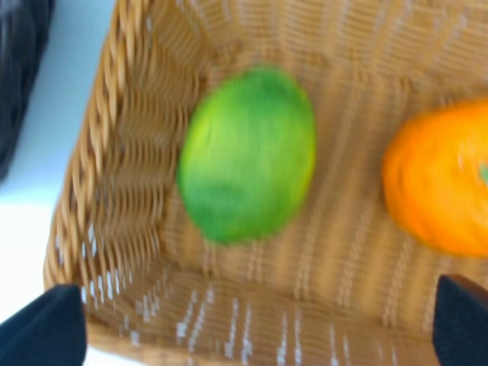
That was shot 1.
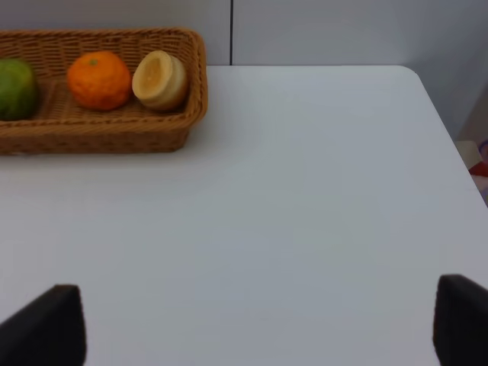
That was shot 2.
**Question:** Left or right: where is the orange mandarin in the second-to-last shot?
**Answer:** Right

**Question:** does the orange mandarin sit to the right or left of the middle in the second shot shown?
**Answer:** Left

